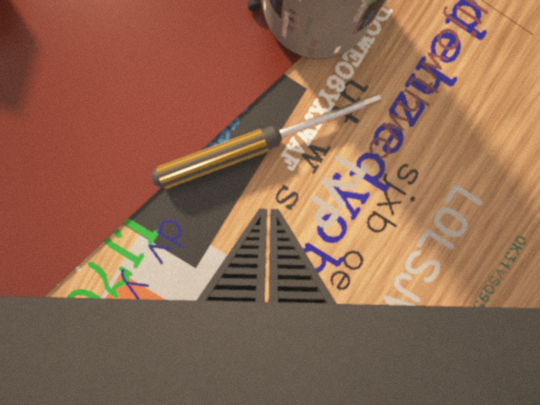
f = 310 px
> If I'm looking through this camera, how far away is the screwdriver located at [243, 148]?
Close to 0.176 m.
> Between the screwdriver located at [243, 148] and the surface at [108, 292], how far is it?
The distance is about 0.122 m.
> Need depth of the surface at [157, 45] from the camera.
Its depth is about 0.185 m.
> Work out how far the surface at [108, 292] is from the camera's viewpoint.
The camera is 0.192 m from the surface at [108, 292].
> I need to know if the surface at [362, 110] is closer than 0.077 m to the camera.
No
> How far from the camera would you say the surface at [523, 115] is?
It's about 0.194 m away.
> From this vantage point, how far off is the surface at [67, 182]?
It's 0.188 m away.
